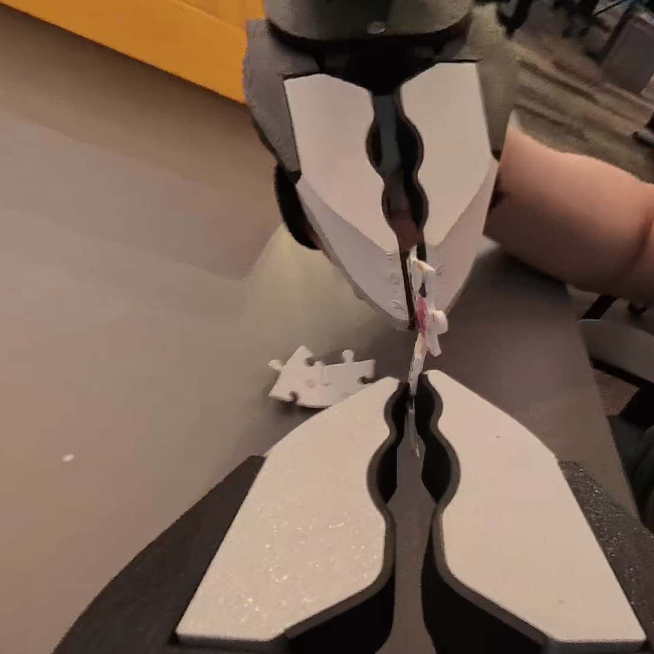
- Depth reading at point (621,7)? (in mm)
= 4719
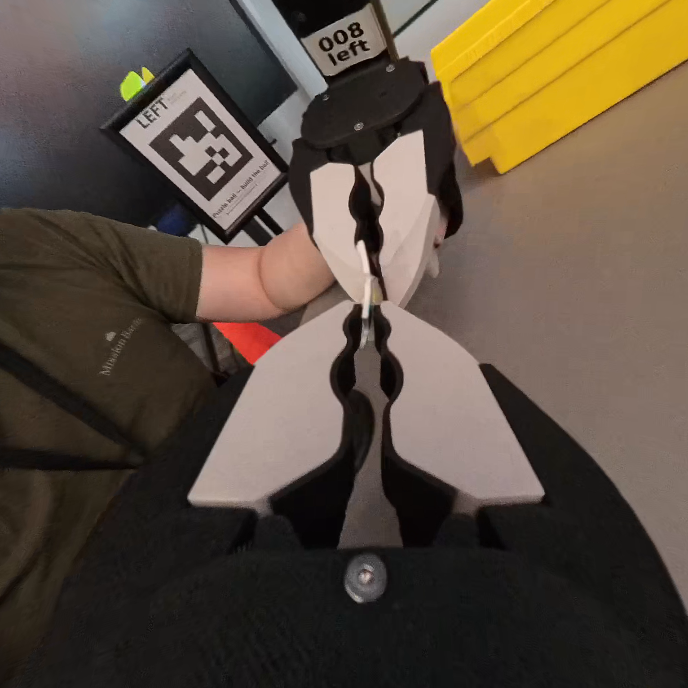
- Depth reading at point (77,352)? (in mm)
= 372
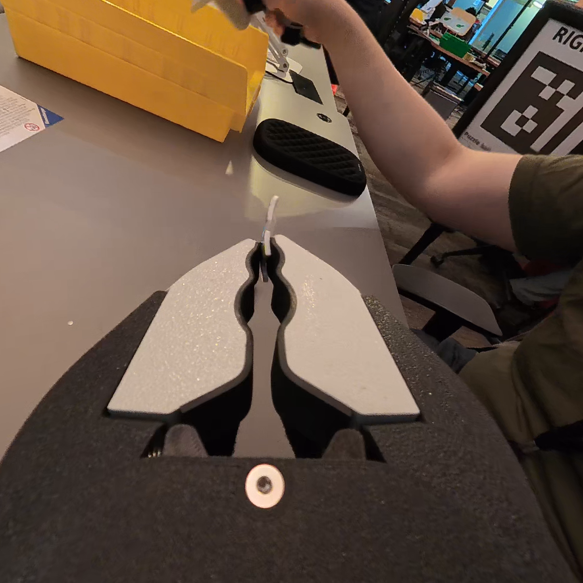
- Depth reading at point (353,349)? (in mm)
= 81
